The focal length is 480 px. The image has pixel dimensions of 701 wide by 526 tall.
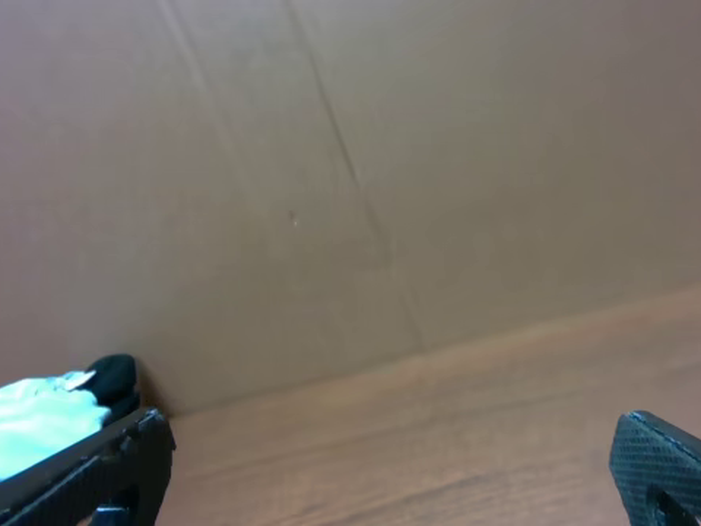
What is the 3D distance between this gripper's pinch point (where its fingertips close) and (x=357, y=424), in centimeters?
49.8

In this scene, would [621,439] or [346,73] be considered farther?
[346,73]

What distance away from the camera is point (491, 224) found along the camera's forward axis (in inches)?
23.29

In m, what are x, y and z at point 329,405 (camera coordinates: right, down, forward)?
(-0.027, 0.189, 0.635)

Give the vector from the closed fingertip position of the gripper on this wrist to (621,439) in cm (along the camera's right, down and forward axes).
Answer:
(4.5, 0.0, -0.6)

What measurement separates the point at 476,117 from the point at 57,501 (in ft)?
1.847

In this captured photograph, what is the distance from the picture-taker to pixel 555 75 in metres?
0.522

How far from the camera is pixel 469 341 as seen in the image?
2.122ft

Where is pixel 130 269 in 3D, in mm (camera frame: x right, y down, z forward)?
(-320, 10, 722)

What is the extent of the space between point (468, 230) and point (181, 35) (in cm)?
42.6

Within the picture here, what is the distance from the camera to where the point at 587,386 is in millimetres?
458

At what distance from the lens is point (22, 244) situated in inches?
29.39

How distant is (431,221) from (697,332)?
321 mm

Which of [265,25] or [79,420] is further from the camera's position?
[79,420]

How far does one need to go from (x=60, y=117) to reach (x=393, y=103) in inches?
17.56

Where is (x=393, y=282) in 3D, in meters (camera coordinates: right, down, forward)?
(0.060, 0.027, 0.643)

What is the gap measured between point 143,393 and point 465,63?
0.696m

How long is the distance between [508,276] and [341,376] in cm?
28.5

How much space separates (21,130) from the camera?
677 mm

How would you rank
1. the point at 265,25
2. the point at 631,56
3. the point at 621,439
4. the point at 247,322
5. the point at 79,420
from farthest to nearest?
the point at 247,322, the point at 79,420, the point at 265,25, the point at 631,56, the point at 621,439

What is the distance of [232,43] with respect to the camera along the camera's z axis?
0.583 m

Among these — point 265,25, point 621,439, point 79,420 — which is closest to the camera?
point 621,439

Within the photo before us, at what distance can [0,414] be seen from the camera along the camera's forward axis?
639 millimetres

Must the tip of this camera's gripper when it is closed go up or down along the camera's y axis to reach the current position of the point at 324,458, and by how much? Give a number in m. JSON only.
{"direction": "down", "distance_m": 0.182}

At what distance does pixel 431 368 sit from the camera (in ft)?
2.031

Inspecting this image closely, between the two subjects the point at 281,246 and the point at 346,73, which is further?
the point at 281,246

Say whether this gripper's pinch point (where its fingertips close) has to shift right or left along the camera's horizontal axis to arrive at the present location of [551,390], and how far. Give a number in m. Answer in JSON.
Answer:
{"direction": "right", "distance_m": 0.202}
